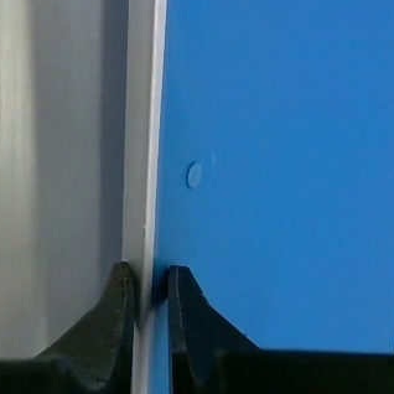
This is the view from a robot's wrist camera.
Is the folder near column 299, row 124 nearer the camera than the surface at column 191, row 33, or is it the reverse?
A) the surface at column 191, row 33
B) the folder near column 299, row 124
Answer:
A
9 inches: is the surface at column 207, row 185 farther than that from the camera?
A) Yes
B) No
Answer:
B
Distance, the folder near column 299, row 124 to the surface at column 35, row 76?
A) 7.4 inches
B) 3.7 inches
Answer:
B
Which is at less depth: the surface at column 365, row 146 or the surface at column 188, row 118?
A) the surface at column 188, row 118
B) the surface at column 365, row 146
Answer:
A
